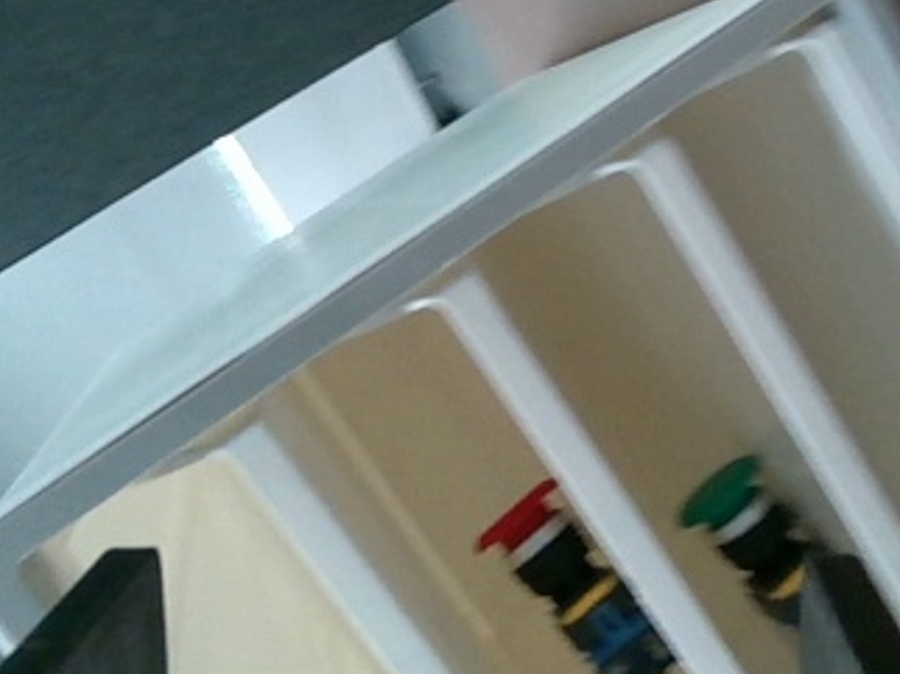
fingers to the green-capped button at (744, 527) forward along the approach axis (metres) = 0.232
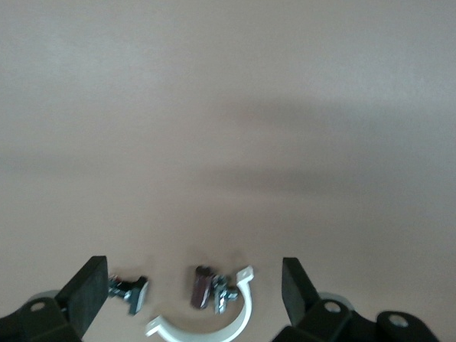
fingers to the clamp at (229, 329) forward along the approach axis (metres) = 0.307
